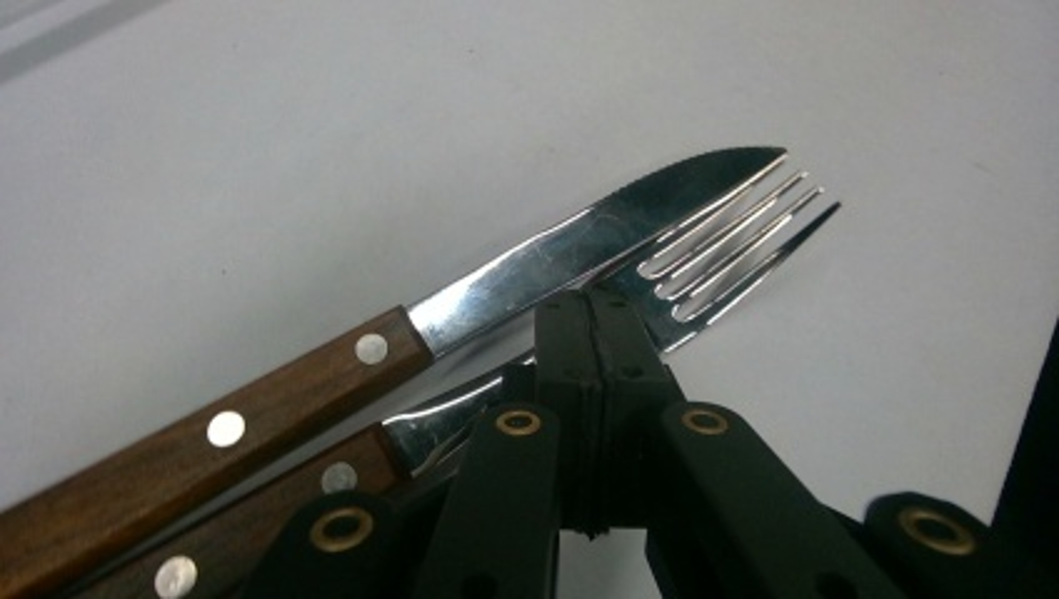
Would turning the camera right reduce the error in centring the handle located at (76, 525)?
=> no
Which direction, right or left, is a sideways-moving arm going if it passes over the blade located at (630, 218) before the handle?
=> left
